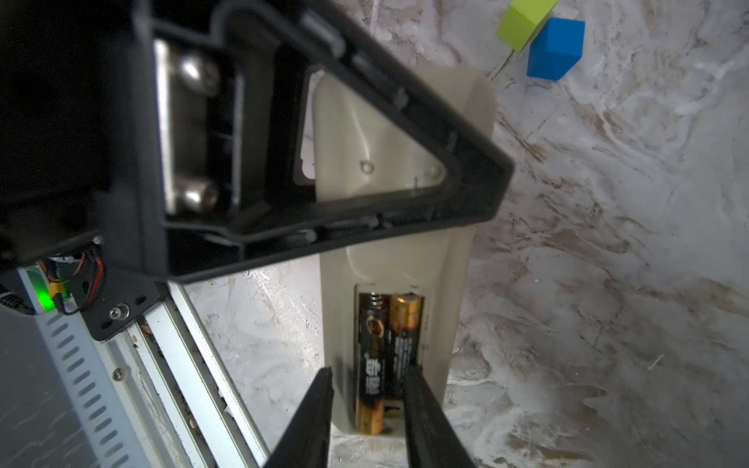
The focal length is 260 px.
### Rotating the image by a half turn, which half holds the green cube seen at (516, 23), left or right?
left

### Is the strip of image to the left of the green cube seen at (516, 23) narrower than the strip to its right?
no

### Would a gripper starting at the right edge of the image have more or less risk of hitting the blue cube seen at (558, 43) than one at the left edge?
more

